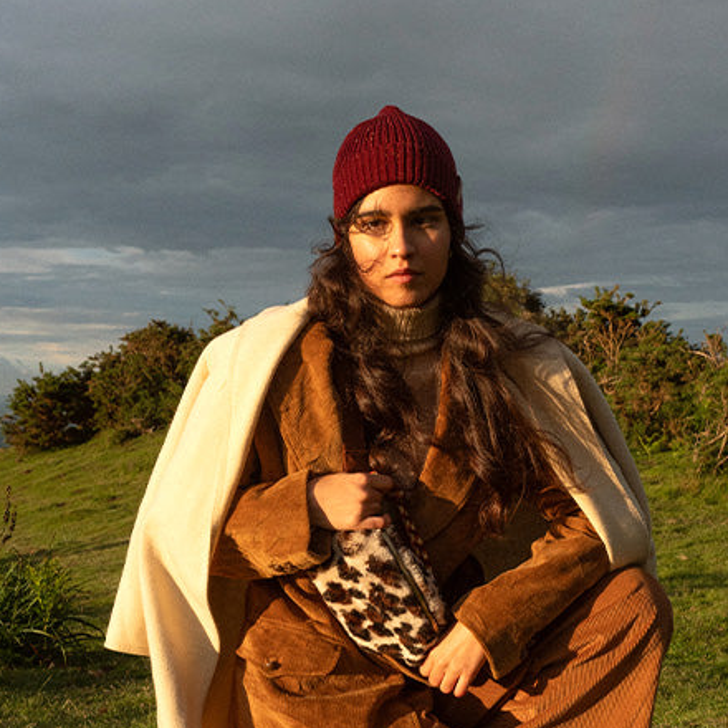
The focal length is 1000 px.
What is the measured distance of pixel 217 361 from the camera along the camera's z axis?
2919 millimetres

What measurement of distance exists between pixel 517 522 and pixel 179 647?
1.04 meters

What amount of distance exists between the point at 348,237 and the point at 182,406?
0.71 m

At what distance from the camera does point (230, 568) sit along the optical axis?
9.08 ft

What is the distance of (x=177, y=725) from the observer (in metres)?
2.74

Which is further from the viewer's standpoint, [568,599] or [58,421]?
[58,421]

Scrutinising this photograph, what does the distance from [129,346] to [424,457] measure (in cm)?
2763

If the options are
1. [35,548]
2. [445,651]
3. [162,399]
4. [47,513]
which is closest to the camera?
[445,651]

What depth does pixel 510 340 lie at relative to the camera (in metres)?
2.99

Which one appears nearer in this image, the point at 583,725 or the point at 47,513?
the point at 583,725

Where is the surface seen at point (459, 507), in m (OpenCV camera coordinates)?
(0.27, 0.40, 2.77)

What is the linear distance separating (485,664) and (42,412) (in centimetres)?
2852

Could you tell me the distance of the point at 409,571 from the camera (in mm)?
2599

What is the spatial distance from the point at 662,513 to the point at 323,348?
36.0ft

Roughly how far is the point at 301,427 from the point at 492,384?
0.56 metres

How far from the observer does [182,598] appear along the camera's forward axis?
281 cm

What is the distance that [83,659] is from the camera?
7.33 metres

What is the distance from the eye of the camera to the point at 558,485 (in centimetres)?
289

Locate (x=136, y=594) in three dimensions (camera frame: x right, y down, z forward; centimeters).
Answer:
(-66, 67, 291)

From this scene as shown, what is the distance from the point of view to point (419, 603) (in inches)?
103

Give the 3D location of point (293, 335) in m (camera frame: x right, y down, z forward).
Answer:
(-0.20, -0.08, 2.87)

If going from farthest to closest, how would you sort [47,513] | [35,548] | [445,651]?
[47,513] → [35,548] → [445,651]

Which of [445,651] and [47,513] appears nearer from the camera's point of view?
[445,651]
